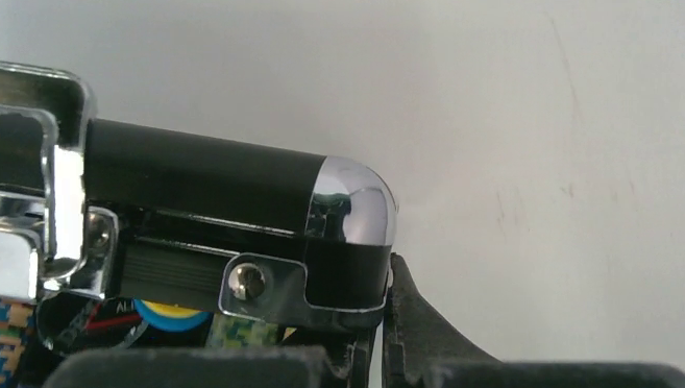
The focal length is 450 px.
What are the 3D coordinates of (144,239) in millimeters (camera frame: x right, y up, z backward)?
(-43, -10, -101)

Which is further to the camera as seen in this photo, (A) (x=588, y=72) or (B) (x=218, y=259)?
(A) (x=588, y=72)

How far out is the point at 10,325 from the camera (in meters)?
0.267

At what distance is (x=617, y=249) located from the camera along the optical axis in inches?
11.95

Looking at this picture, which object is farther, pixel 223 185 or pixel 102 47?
pixel 102 47

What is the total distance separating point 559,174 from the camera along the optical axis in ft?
1.079

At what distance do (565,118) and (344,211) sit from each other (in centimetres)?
32.2

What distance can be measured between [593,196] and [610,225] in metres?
0.025

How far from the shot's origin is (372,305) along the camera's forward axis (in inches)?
3.72

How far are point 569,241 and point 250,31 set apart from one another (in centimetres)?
30.8

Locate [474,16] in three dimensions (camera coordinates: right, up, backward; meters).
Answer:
(0.117, 0.157, -0.394)

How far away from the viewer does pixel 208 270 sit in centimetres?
10.1

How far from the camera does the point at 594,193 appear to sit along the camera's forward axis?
0.321 m

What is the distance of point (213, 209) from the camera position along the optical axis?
0.313 ft

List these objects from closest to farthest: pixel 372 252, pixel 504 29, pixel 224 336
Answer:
pixel 372 252, pixel 224 336, pixel 504 29

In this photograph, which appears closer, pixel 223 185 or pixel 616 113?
pixel 223 185

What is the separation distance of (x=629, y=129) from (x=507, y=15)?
145 millimetres

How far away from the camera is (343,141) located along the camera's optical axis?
13.72 inches

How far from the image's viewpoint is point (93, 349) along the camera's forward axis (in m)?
0.264

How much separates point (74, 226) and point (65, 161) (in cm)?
1.3

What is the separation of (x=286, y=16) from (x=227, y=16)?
5.0cm

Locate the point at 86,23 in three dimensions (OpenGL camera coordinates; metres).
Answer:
(-0.218, 0.145, -0.407)

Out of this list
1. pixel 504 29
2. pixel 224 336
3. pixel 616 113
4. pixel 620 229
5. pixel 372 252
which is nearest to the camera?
pixel 372 252
